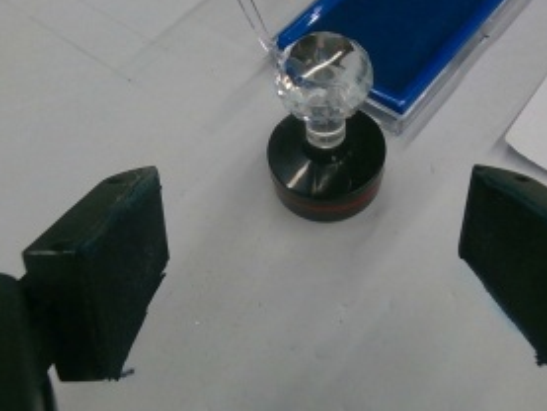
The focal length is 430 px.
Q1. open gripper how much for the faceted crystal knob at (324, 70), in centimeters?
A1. ~3.1 cm

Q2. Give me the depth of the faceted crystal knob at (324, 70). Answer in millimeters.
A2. ~144 mm

